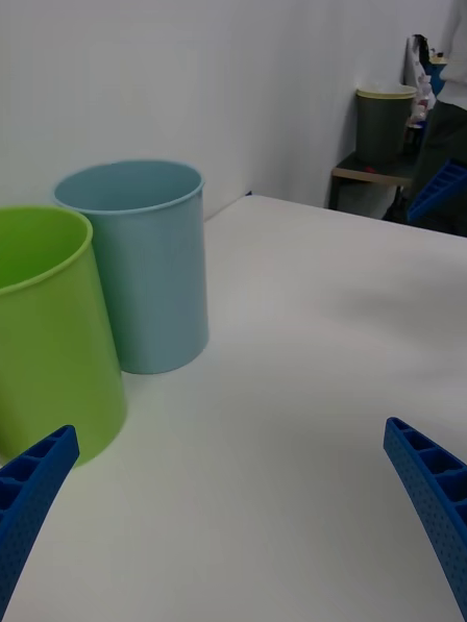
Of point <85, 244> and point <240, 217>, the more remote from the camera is point <240, 217>.
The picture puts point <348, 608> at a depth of 311 millimeters.
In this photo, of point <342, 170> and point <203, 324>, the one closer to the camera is point <203, 324>.
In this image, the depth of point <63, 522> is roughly 374 millimeters.
